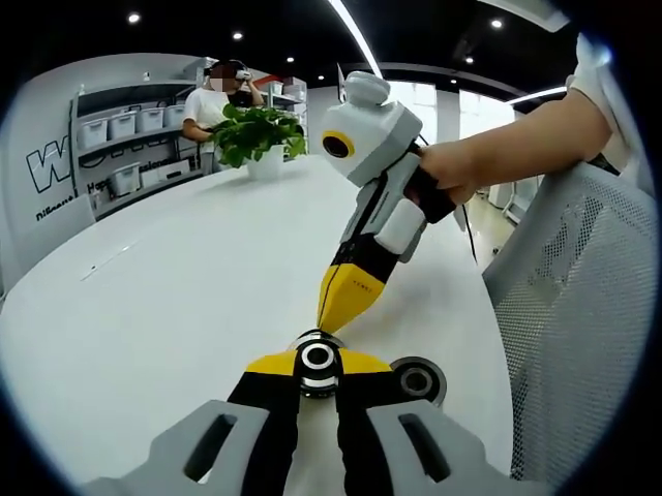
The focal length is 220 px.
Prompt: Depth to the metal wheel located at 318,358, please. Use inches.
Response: 4.9

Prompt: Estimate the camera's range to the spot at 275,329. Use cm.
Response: 16.6

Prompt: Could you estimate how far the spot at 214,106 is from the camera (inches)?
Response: 47.8

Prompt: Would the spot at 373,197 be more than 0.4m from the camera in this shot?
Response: No

